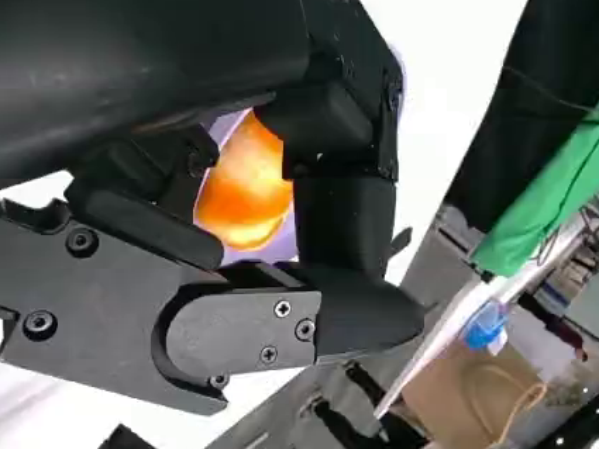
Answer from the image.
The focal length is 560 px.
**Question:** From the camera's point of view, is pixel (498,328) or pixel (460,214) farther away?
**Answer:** pixel (498,328)

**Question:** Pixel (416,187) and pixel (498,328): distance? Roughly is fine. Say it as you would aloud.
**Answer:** seventy-seven centimetres

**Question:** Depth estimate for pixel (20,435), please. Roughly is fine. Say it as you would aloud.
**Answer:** thirty-nine centimetres

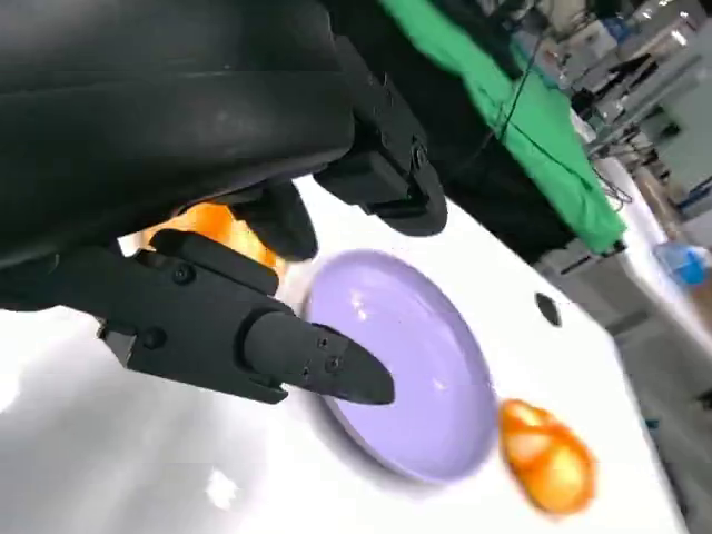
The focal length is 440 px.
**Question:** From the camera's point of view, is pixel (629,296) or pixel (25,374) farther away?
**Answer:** pixel (629,296)

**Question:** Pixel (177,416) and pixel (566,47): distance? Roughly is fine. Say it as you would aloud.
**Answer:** six hundred twenty-three centimetres

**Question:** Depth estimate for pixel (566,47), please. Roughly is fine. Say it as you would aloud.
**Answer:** five hundred twenty-one centimetres

